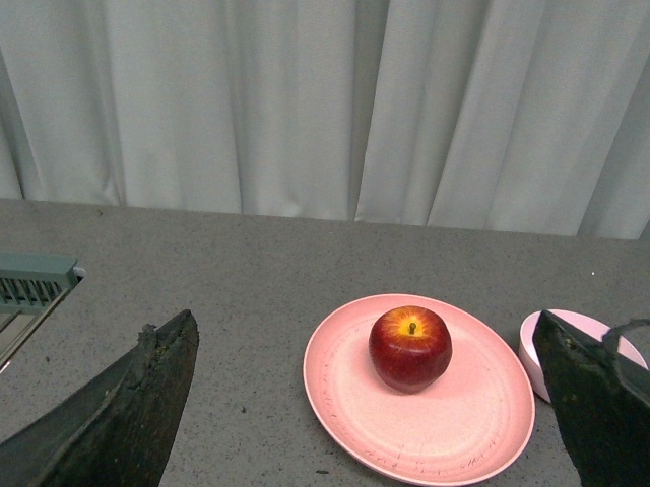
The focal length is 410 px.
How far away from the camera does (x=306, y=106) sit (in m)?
0.608

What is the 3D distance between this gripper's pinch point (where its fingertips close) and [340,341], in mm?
361

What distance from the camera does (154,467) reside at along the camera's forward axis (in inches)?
3.15

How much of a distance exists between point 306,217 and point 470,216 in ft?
0.936

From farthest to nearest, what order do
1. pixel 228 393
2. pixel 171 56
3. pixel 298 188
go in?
pixel 298 188 > pixel 171 56 > pixel 228 393

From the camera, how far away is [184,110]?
2.032ft

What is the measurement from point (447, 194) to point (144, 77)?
503mm

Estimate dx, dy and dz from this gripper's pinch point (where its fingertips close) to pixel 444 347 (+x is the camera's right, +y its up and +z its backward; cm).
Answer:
(10.1, -7.3, -27.4)

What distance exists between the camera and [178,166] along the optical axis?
676 millimetres

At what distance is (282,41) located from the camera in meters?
0.562

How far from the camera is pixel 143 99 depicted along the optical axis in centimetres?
61.4

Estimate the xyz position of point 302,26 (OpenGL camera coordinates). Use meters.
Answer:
(-0.030, 0.304, -0.549)

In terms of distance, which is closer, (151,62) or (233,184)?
(151,62)

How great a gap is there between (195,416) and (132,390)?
34.7 cm

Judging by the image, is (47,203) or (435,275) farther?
(47,203)

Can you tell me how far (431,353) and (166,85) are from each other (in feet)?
1.739

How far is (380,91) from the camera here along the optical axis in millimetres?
581

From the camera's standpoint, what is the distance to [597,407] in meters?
0.078

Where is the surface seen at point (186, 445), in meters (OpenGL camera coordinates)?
(-0.122, -0.174, -0.355)

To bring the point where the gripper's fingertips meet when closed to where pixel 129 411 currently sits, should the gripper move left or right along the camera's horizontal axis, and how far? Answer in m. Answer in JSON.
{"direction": "left", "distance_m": 0.044}

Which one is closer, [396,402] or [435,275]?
[396,402]

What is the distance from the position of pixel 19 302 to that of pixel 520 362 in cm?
65.9

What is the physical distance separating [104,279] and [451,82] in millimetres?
564

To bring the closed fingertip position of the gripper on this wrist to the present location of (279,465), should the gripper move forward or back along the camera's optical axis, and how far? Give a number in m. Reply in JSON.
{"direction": "forward", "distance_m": 0.242}

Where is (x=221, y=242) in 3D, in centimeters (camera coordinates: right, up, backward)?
(-16.0, 1.0, -63.3)

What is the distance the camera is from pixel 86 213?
2.273 feet

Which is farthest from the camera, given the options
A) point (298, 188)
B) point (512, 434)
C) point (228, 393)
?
point (298, 188)
